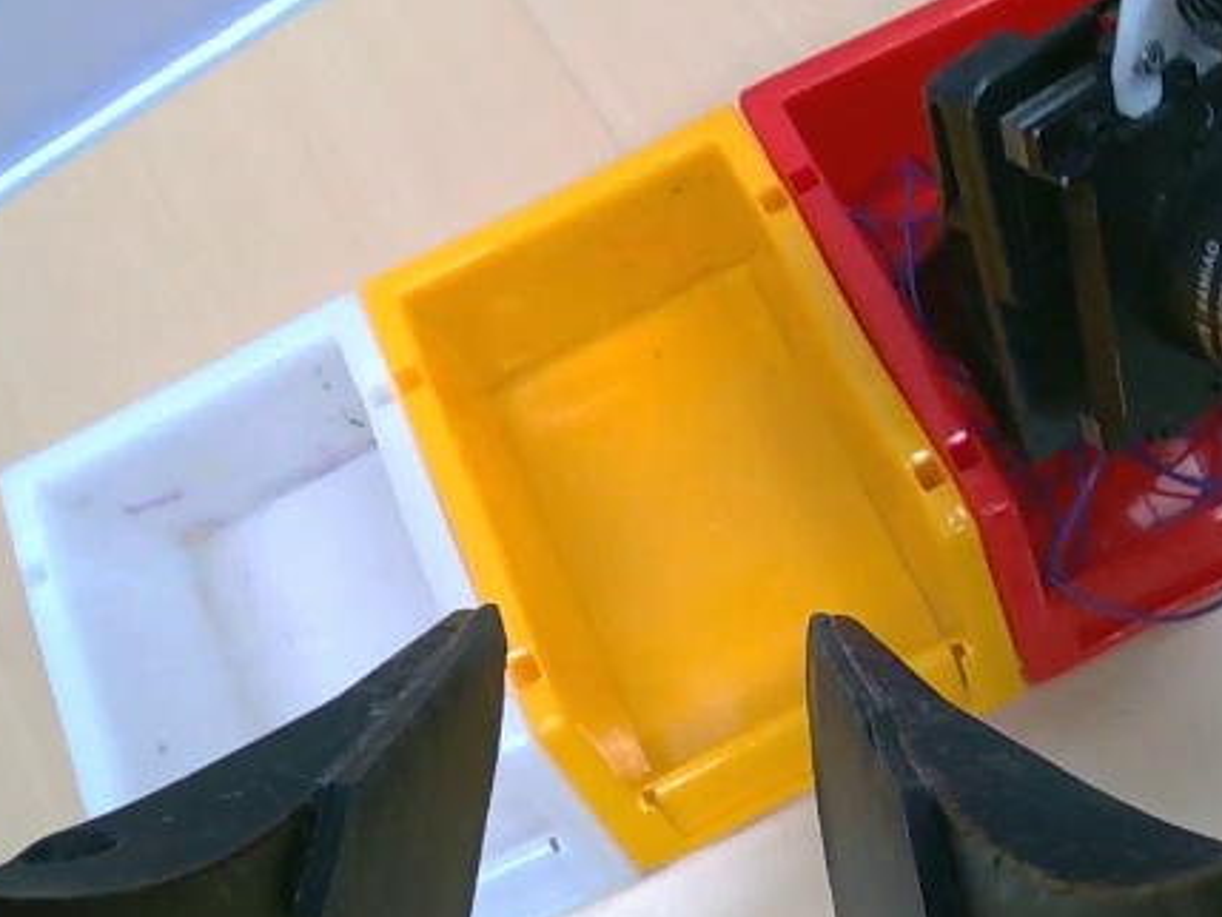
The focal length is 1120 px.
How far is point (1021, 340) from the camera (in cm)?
24.6
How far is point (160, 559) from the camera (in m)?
0.368
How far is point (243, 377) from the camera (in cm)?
31.9
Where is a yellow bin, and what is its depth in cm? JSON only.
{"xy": [676, 454], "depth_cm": 37.0}
